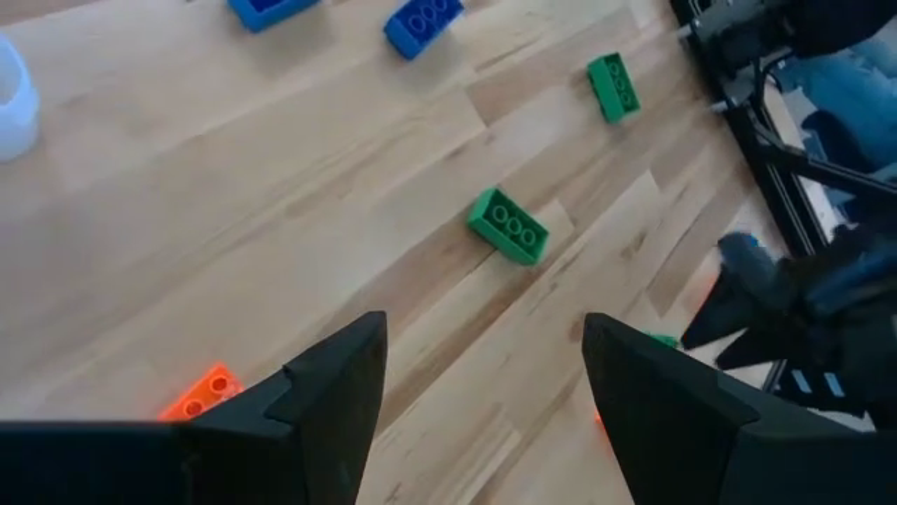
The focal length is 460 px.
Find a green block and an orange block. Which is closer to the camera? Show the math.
Green block: pixel (502, 223), depth: about 36.5 cm
Orange block: pixel (219, 386), depth: about 24.6 cm
Compare the depths: 24.6 < 36.5
Closer: orange block
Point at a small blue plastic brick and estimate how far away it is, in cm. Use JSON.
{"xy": [412, 34], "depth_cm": 34.2}
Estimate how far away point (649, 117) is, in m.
0.522
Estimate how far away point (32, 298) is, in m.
0.228
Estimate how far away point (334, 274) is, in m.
0.309
